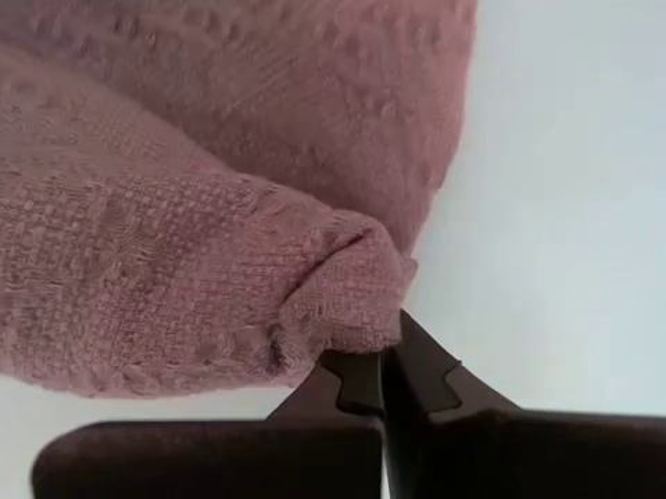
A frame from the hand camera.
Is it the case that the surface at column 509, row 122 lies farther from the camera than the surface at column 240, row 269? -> yes
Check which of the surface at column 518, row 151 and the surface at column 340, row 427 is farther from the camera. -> the surface at column 518, row 151
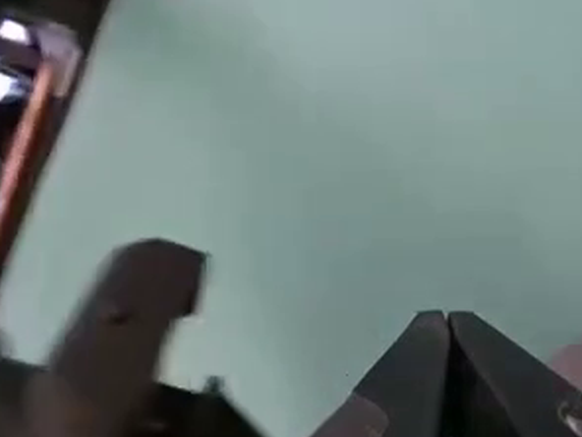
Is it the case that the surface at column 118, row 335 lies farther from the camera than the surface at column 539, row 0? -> no
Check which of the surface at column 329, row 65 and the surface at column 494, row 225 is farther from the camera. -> the surface at column 329, row 65
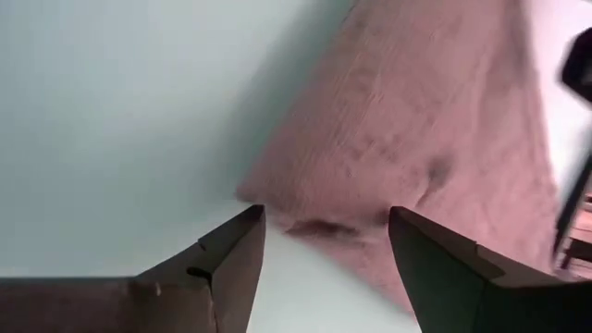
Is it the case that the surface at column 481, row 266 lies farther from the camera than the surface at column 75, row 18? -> no
